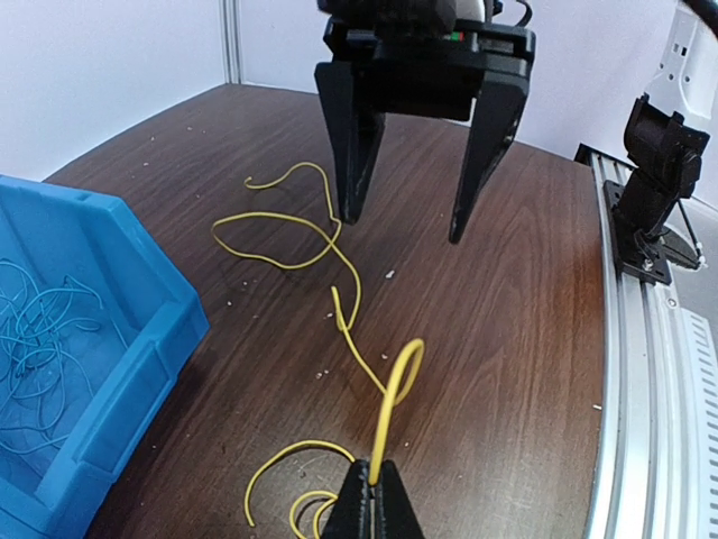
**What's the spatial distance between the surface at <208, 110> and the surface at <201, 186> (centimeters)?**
Best guess: 26.9 cm.

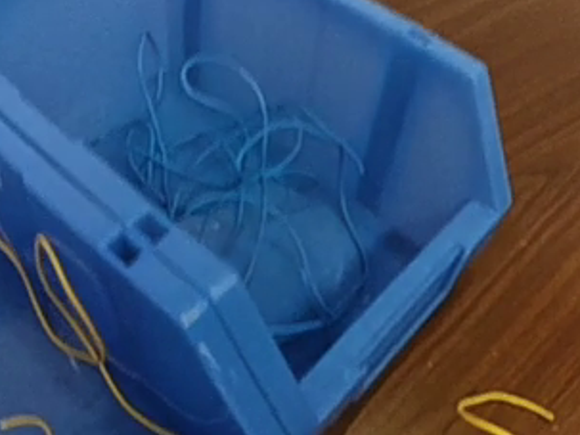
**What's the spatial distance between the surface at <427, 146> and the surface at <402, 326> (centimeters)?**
Best guess: 8.3 cm.

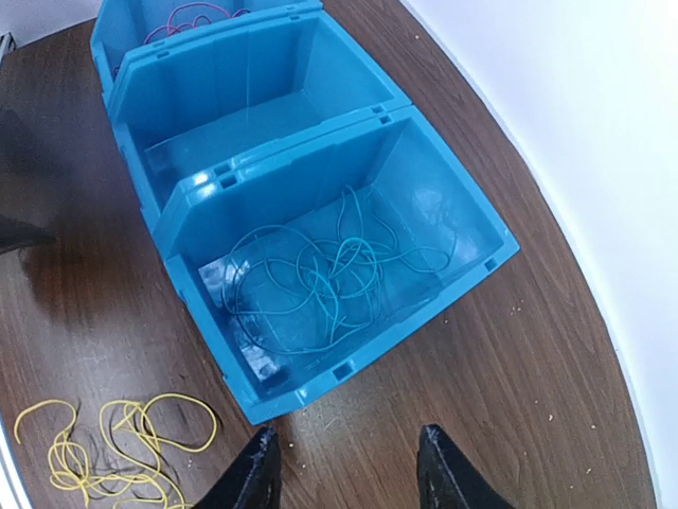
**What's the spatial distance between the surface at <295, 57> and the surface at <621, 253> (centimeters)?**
Best guess: 47.9 cm.

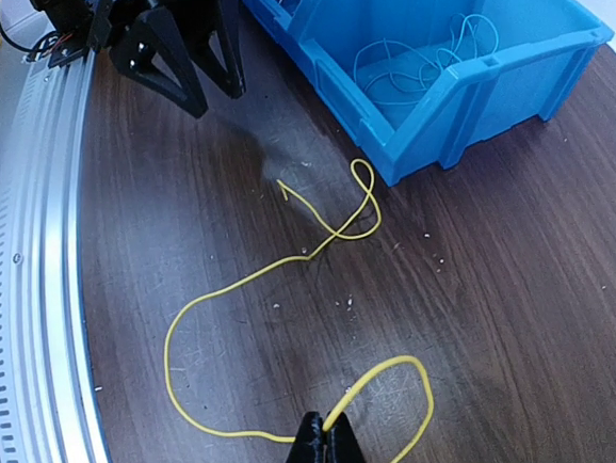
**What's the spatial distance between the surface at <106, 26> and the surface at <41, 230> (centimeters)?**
Best guess: 20.7 cm.

